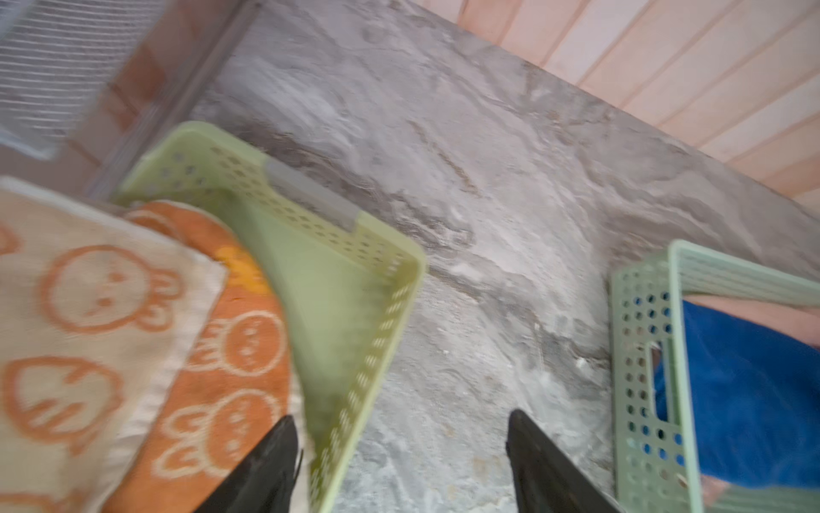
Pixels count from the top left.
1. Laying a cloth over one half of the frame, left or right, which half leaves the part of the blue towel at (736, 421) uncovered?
Left.
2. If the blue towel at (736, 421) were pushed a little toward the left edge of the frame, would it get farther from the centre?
No.
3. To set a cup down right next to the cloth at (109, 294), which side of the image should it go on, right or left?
Left.
